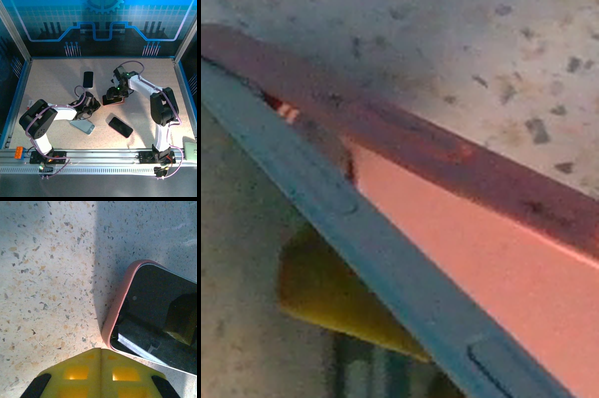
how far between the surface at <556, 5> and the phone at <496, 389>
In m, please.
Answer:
0.078
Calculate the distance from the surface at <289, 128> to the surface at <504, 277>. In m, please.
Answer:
0.034
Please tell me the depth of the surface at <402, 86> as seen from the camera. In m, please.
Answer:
0.140
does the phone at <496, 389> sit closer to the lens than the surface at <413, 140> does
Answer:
Yes
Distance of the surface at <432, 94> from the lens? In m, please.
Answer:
0.138
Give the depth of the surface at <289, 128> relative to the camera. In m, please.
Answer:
0.104
